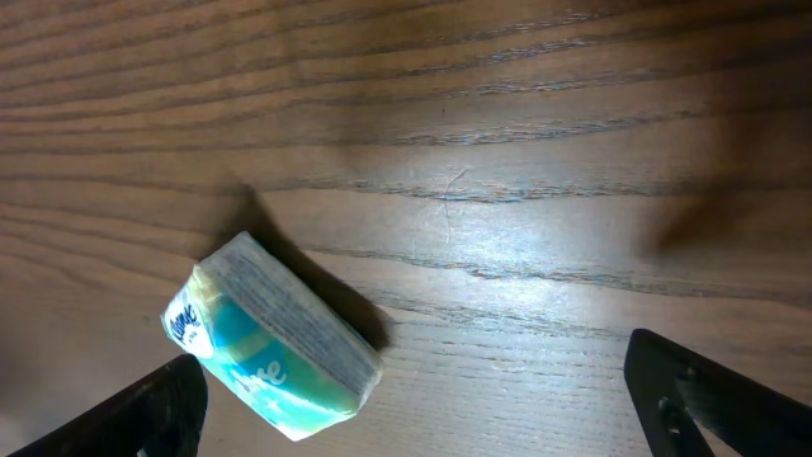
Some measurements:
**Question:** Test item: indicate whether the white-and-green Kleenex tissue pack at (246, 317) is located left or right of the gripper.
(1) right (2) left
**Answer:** (2) left

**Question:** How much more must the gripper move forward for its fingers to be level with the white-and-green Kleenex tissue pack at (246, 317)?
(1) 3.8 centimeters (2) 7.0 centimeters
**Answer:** (1) 3.8 centimeters

